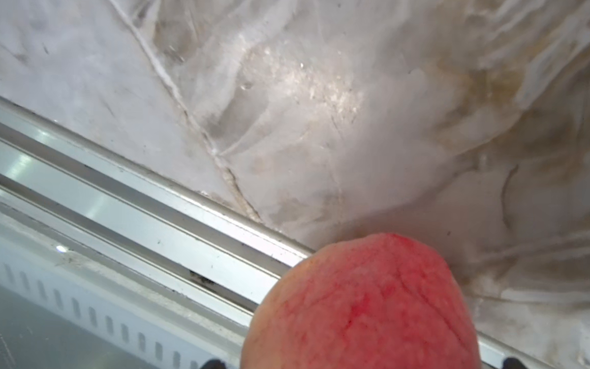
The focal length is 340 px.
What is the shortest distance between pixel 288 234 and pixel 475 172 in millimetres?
73

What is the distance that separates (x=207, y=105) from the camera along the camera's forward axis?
125mm

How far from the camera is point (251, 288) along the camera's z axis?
0.161 m

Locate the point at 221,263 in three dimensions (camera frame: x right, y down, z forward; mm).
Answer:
(-31, 32, 161)

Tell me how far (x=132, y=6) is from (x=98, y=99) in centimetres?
4.0

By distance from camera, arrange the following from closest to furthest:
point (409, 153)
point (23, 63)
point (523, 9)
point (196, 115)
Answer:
point (523, 9), point (409, 153), point (196, 115), point (23, 63)

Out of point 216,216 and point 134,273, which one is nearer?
point 216,216

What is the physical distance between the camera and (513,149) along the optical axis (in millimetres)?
87

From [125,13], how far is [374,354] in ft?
0.400

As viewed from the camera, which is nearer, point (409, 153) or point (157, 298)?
point (409, 153)

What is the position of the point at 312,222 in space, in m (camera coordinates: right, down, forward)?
(0.008, 0.013, 0.129)

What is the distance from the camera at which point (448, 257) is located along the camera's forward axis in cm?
11.1

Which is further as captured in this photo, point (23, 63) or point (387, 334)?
point (23, 63)

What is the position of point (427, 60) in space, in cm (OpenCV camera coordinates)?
(3.6, -3.1, 8.7)

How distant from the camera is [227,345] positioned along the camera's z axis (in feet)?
0.608

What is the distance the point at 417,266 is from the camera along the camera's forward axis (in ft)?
0.292

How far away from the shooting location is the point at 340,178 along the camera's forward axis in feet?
0.378

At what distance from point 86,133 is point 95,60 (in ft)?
0.106

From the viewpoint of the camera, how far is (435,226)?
10.8 centimetres

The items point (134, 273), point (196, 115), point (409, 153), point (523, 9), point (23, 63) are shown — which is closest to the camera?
point (523, 9)

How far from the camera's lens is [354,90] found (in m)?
0.100

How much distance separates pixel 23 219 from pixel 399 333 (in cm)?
20.6

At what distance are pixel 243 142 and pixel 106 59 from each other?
0.055m
